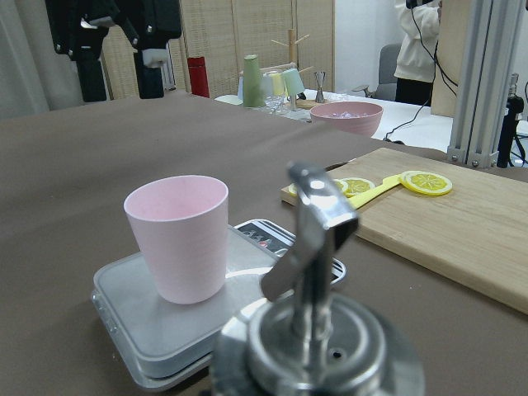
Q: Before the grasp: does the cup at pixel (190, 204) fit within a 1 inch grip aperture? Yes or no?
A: no
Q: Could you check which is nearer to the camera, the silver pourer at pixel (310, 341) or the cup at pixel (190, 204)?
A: The silver pourer is the nearer one.
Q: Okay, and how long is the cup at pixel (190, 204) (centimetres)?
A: Roughly 10.2 centimetres.
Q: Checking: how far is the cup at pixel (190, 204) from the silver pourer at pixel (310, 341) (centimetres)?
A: About 19.5 centimetres, straight-line.
